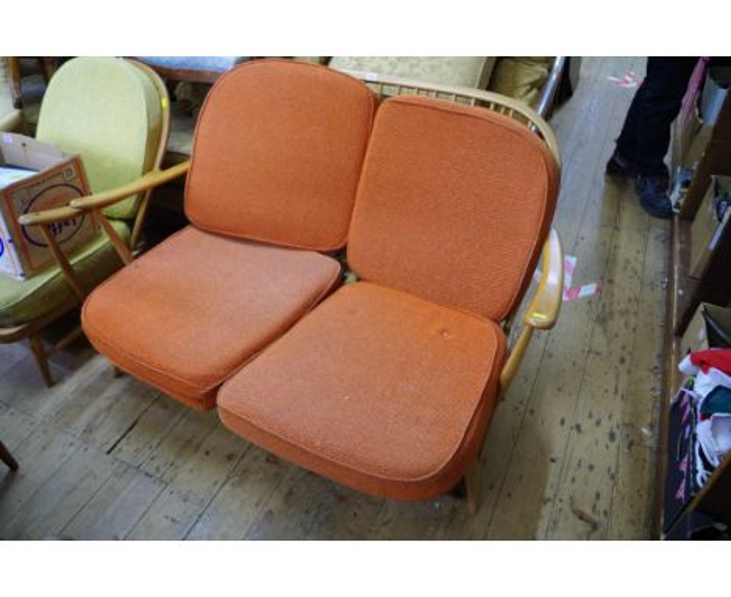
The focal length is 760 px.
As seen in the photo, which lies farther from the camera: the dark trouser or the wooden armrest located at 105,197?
The dark trouser
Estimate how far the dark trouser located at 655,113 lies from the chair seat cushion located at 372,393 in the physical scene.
1.54 m
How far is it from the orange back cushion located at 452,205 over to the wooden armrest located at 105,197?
0.77 m
